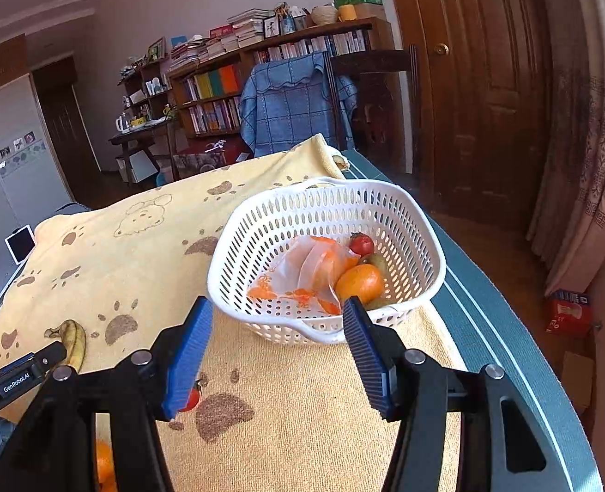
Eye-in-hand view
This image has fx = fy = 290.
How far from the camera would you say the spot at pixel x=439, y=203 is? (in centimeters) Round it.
149

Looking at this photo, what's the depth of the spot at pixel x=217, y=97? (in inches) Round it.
65

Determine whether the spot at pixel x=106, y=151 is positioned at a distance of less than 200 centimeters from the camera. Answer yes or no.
No

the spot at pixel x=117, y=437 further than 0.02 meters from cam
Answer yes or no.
Yes

